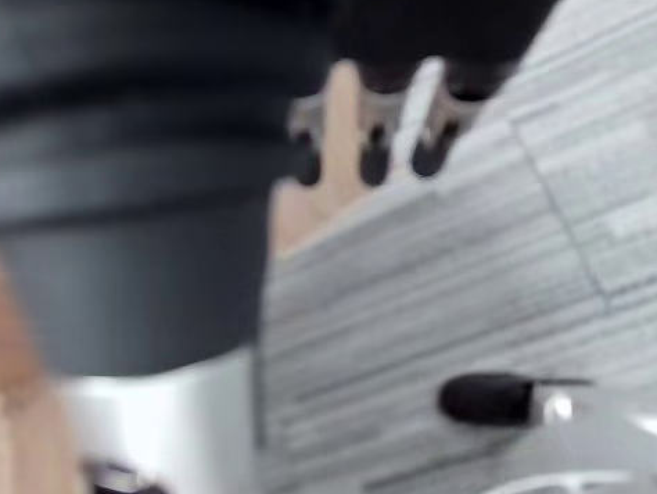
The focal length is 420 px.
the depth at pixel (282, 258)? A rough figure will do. roughly 723 millimetres
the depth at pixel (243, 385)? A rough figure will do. roughly 75 millimetres
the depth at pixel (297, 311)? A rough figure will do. roughly 683 millimetres
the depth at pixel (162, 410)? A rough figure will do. roughly 69 millimetres
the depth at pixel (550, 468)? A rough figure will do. roughly 150 millimetres
